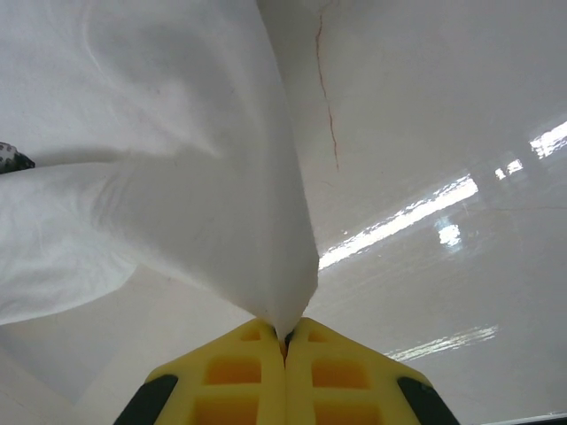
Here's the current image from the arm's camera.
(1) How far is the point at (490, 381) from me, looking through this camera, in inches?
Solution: I'd estimate 8.8 in.
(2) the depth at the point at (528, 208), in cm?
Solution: Maybe 16.2 cm.
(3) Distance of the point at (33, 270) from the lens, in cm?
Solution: The depth is 28.2 cm.
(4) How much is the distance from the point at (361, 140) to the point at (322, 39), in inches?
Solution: It's about 1.9 in.
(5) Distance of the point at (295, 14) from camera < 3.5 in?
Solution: No
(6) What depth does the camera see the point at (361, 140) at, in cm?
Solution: It's 16.8 cm away.
